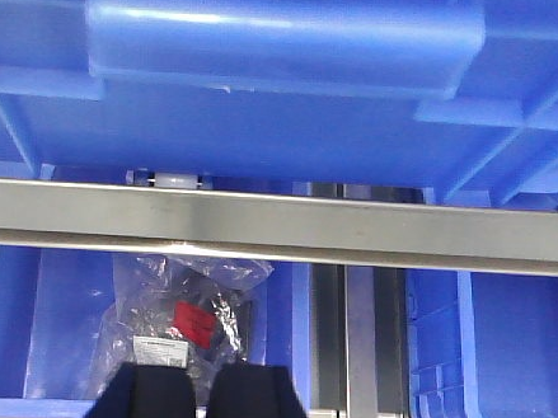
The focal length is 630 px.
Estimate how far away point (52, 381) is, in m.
0.828
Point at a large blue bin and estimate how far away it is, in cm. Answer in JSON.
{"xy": [42, 297], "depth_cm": 84.5}
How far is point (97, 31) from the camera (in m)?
0.177
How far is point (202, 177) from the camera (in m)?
0.324
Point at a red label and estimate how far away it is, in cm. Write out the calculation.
Location: (195, 323)
Edges: (174, 314), (213, 333)
Span in pixels = √((213 - 174)² + (333 - 314)²) = 43 px
Physical span ≈ 5.6 cm
Depth = focal length × physical span / span in pixels = 630 × 5.6 / 43 = 82.0 cm
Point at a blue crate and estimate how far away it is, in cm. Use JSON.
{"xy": [467, 98], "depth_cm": 22.7}
